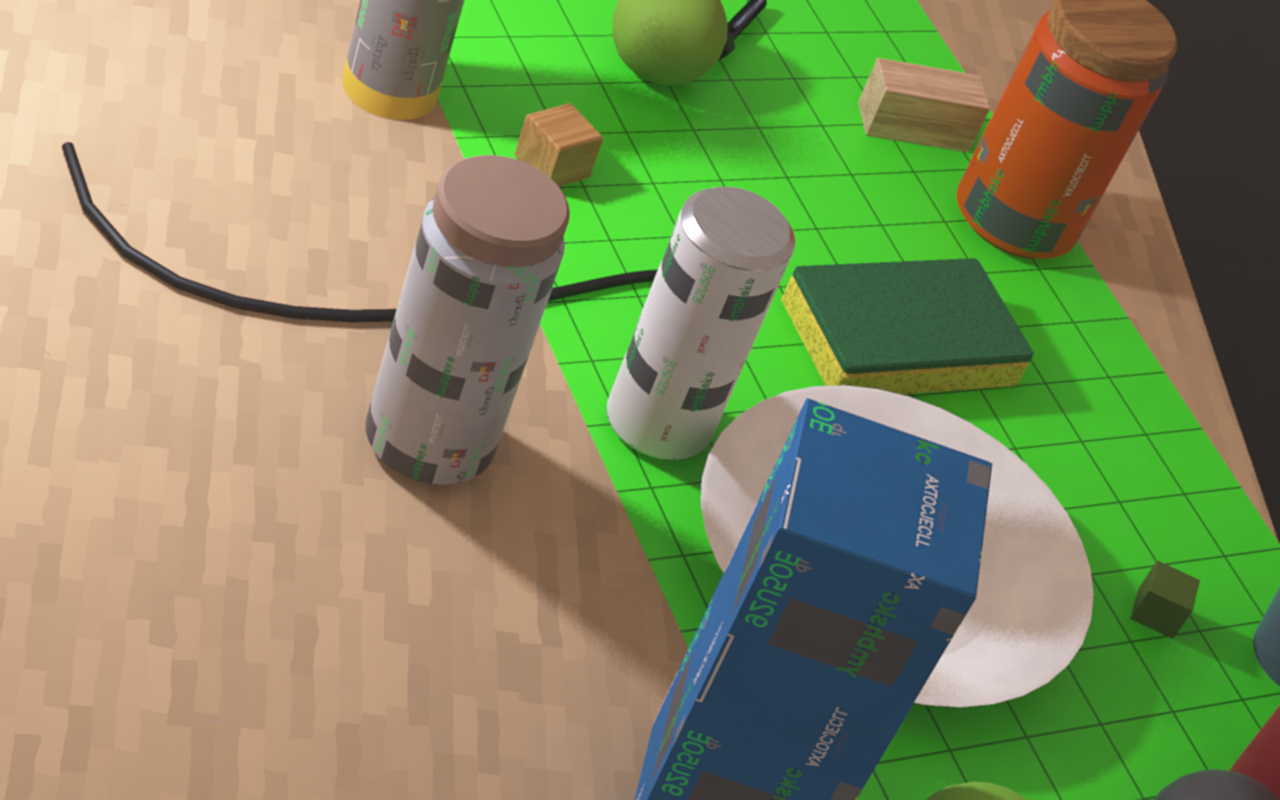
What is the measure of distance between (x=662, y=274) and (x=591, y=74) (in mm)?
285

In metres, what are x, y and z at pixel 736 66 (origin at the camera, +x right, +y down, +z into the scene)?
(0.056, -0.192, 1.344)

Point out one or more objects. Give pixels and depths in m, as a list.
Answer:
- block [923, 105]: 1.319 m
- box [824, 616]: 0.829 m

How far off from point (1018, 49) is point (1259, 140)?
159.1cm

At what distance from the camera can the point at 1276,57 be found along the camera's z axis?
3.08 metres

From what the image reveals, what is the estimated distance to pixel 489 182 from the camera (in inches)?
38.30

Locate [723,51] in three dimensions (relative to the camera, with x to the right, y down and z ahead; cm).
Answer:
(4.8, -20.0, 133.7)

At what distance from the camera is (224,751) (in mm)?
927

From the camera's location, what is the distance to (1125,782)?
104.7 cm

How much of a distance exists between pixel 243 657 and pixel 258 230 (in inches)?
10.27

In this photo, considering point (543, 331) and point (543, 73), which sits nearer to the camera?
point (543, 331)

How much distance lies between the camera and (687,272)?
1028 millimetres

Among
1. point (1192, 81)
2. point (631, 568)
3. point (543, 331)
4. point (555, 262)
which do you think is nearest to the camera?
point (555, 262)

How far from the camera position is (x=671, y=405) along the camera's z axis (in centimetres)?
107.6

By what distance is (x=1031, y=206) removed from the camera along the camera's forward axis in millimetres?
1261

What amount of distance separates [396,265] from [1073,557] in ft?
1.17

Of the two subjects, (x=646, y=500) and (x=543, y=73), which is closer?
(x=646, y=500)

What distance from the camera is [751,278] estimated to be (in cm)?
102.1
